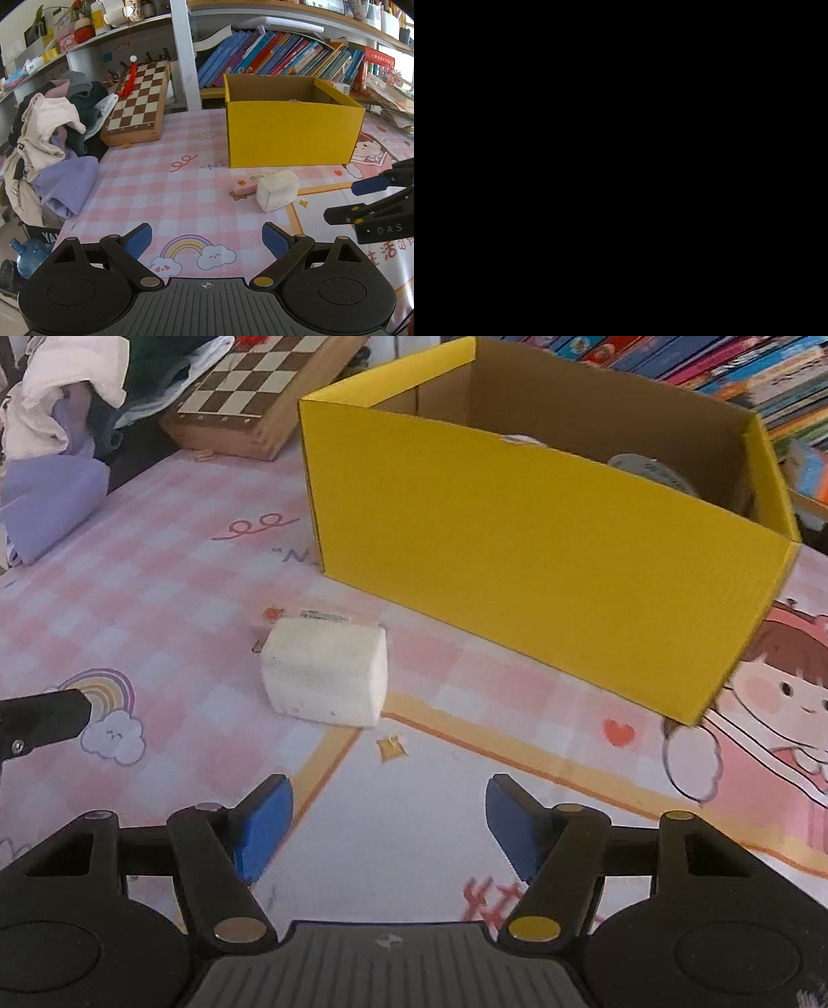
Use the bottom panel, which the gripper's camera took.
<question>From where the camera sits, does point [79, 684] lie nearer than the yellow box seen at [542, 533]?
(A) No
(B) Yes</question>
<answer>(A) No</answer>
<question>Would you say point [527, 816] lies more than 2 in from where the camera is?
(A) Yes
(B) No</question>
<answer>(A) Yes</answer>
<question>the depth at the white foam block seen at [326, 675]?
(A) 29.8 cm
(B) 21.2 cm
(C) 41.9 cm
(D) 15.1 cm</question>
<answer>(B) 21.2 cm</answer>
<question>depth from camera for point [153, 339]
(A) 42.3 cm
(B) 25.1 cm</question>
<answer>(A) 42.3 cm</answer>
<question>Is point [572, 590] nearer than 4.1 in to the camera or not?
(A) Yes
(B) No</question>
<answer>(B) No</answer>
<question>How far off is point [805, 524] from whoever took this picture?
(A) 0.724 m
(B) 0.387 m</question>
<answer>(B) 0.387 m</answer>
